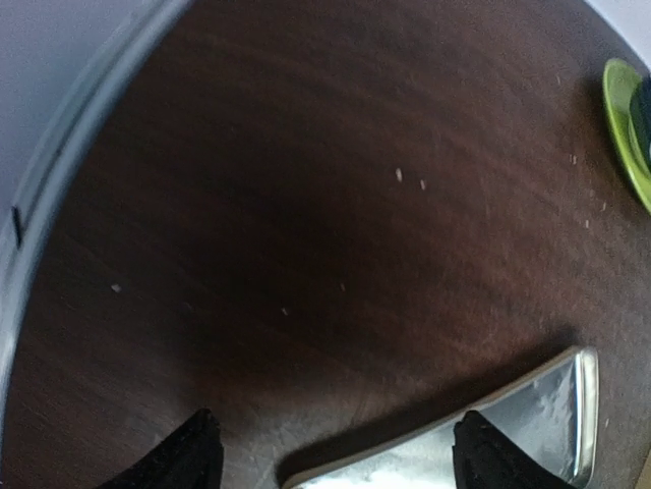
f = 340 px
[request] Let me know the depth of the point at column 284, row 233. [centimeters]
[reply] approximately 14.1 cm
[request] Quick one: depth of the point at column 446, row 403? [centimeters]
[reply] approximately 15.1 cm
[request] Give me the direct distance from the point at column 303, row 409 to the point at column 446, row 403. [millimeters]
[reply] approximately 70 mm
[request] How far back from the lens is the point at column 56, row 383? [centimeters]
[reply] approximately 11.0 cm
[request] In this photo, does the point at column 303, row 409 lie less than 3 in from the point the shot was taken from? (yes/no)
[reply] no
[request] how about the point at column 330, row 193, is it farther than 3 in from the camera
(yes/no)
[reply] yes
